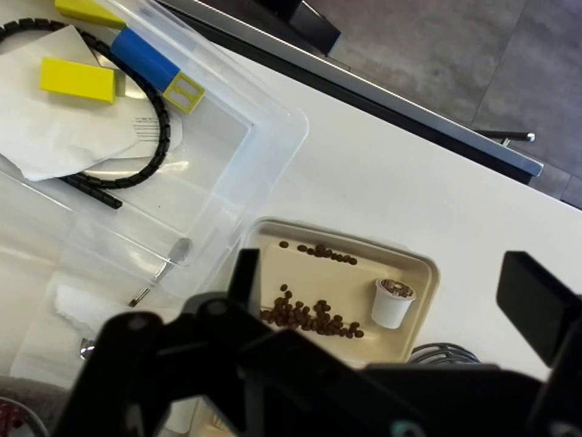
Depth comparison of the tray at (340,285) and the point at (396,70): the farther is the point at (396,70).
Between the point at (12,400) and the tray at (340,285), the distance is 357 mm.
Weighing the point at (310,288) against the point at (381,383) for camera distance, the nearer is the point at (381,383).
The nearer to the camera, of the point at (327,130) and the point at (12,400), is the point at (12,400).
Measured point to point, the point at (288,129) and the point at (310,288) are 193 mm apart.
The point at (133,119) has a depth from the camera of 454 mm.
